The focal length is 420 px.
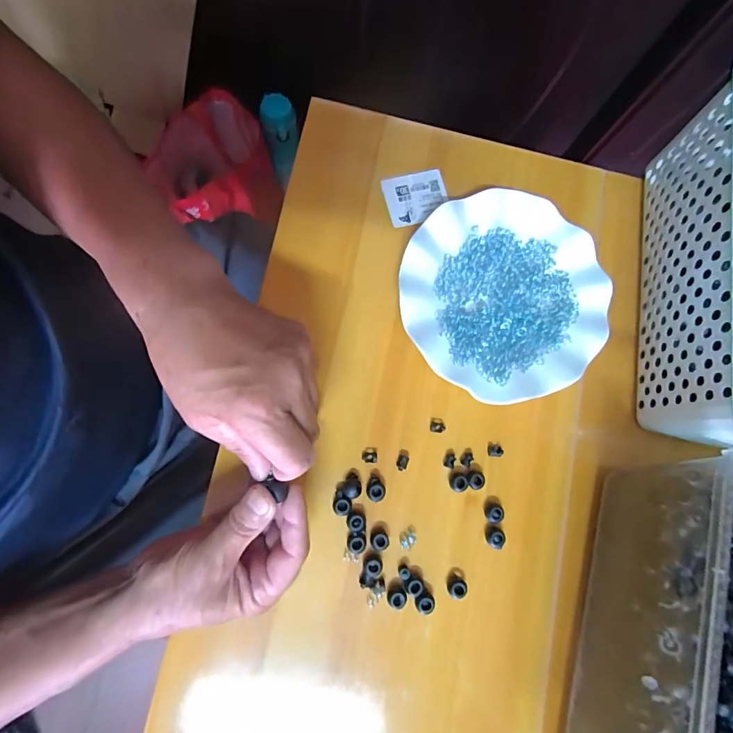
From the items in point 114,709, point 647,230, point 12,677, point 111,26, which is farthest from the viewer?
point 114,709

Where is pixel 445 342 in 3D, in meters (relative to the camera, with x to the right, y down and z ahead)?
(0.068, -0.021, 0.358)

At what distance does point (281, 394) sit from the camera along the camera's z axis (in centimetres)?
22.4

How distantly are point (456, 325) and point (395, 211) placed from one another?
12.5cm

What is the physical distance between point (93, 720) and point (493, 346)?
92.4cm

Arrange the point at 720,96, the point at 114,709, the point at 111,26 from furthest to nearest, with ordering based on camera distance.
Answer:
the point at 114,709 → the point at 111,26 → the point at 720,96

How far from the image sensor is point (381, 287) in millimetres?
377

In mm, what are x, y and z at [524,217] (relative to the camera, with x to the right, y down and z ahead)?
(144, -136, 381)

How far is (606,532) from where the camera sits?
0.325 metres

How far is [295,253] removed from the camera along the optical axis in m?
0.377

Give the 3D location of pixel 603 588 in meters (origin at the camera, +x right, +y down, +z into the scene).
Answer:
(0.177, 0.166, 0.311)

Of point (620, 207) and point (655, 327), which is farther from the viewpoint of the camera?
point (620, 207)

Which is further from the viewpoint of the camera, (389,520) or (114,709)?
(114,709)

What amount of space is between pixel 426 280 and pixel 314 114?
0.195 metres

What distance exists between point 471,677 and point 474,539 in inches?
4.10

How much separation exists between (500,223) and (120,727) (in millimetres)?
972

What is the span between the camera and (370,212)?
0.388 metres

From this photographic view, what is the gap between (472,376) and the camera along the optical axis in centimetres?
35.1

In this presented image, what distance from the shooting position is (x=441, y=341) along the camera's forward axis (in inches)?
14.11

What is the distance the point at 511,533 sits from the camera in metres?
0.348

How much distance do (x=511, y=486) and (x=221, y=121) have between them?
2.421 ft

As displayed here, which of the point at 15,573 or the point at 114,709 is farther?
the point at 114,709

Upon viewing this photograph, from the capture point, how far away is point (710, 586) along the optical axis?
21.7 cm
